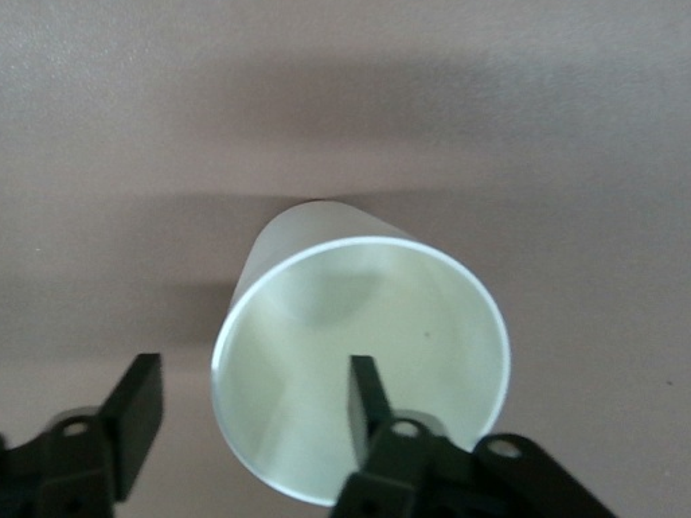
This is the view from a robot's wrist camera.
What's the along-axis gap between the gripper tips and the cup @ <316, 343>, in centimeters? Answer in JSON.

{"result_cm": 4.2}

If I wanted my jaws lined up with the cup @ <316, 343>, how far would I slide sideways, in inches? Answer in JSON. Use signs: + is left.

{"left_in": -0.9}

